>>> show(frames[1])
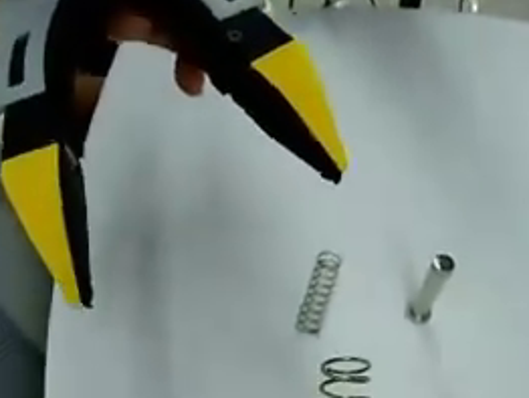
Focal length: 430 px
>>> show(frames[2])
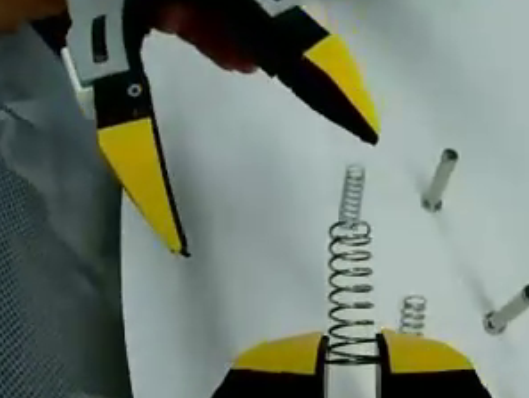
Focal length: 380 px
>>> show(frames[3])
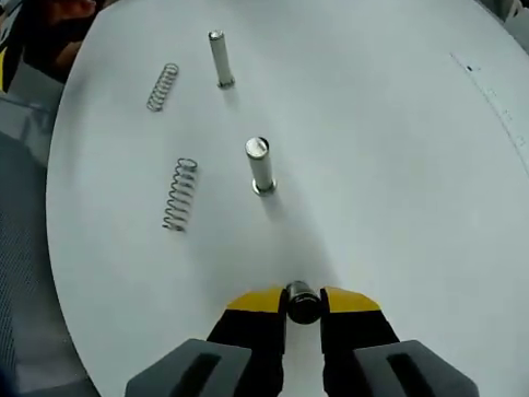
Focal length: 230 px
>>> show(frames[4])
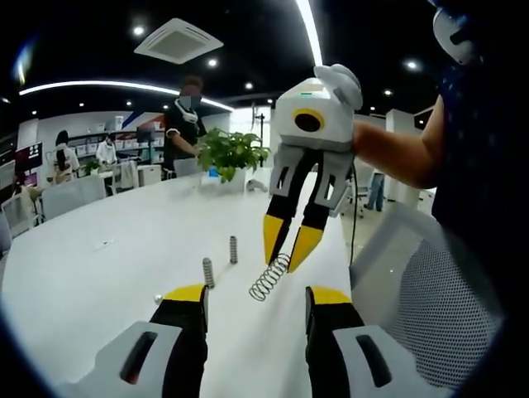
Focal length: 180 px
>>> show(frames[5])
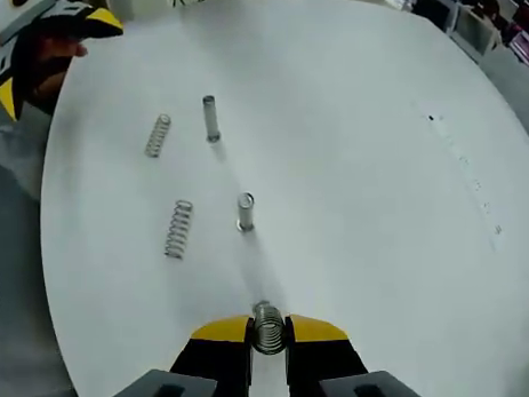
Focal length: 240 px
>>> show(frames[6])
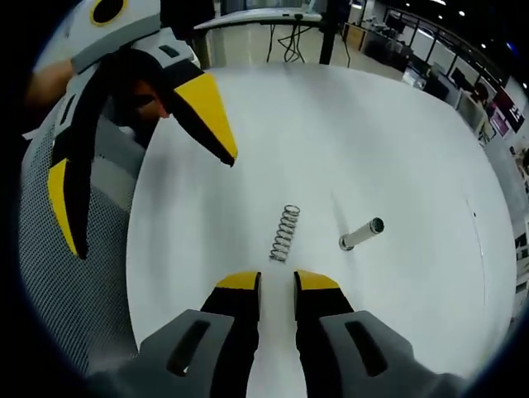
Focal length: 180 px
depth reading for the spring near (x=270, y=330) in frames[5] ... 10.6cm
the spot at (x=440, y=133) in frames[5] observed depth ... 31.0cm
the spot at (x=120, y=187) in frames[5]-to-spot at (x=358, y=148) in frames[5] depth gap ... 4.5cm
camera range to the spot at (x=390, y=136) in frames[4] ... 20.6cm
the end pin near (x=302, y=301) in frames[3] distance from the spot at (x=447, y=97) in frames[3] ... 26.3cm
